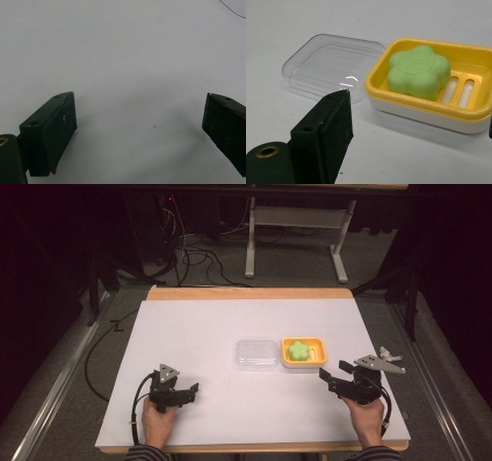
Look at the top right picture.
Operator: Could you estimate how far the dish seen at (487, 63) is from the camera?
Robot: 222 mm
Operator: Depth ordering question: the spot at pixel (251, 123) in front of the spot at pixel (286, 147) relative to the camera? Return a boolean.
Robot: false
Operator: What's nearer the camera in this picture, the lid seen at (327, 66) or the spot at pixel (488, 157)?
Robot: the spot at pixel (488, 157)
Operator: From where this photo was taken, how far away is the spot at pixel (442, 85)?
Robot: 219 mm
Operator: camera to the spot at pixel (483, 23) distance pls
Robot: 303 mm
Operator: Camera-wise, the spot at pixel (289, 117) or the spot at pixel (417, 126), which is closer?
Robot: the spot at pixel (417, 126)
